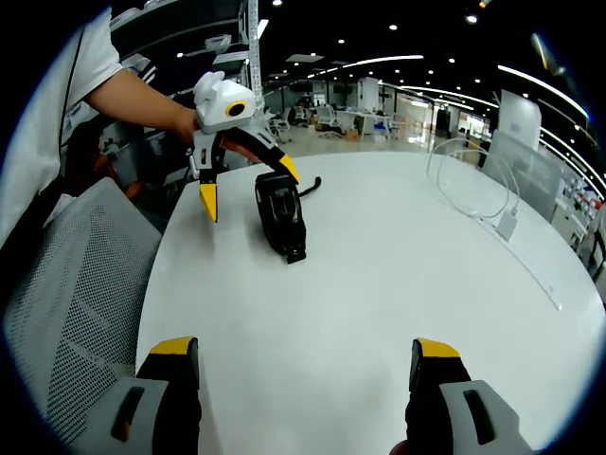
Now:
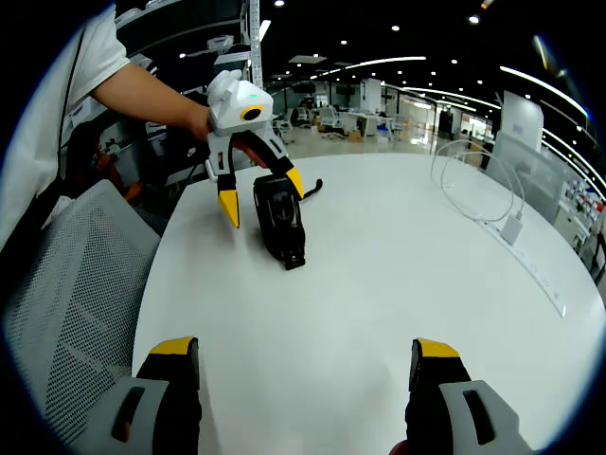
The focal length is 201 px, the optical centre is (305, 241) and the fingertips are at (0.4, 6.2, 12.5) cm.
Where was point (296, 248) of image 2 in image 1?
[297, 243]
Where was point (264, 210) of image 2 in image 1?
[266, 206]
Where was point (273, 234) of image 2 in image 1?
[274, 229]
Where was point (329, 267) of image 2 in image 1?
[329, 263]
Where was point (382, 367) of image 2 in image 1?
[381, 366]
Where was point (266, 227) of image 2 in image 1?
[268, 221]
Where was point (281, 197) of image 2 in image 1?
[283, 193]
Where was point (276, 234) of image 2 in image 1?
[277, 229]
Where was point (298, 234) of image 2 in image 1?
[299, 229]
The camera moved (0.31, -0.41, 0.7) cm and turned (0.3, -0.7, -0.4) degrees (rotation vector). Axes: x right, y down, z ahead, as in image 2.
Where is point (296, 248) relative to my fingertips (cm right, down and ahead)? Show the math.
Match in image 1: (297, 243)
Lens distortion: small
Corrected for the turn = (297, 243) rotated by (-0.3, 0.7, 0.4) degrees = (299, 244)
Disparity in y = 244 − 248 = -4 px, too small to triangulate
Depth ≈ 22.7 cm
Right of the camera = (x − centre x) × depth ÷ focal length = (296 − 305) × 22.7 ÷ 201 = -1.0 cm
Down from the camera = (y − centre y) × depth ÷ focal length = (248 − 241) × 22.7 ÷ 201 = 0.8 cm
From the fingertips = (right, down, depth) − fingertips = (-1.0, 0.8, 22.7) − (0.4, 6.2, 12.5) = (-1.4, -5.4, 10.2) cm
Between the fingers? no
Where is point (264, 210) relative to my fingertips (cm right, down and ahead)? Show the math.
Match in image 1: (266, 206)
Lens distortion: small
Corrected for the turn = (266, 206) rotated by (-0.3, 0.7, 0.4) degrees = (269, 207)
Disparity in x = 269 − 264 = 5 px, too small to triangulate
Depth ≈ 21.7 cm
Right of the camera = (x − centre x) × depth ÷ focal length = (264 − 305) × 21.7 ÷ 201 = -4.4 cm
Down from the camera = (y − centre y) × depth ÷ focal length = (210 − 241) × 21.7 ÷ 201 = -3.3 cm
From the fingertips = (right, down, depth) − fingertips = (-4.4, -3.3, 21.7) − (0.4, 6.2, 12.5) = (-4.8, -9.5, 9.2) cm
Between the fingers? no
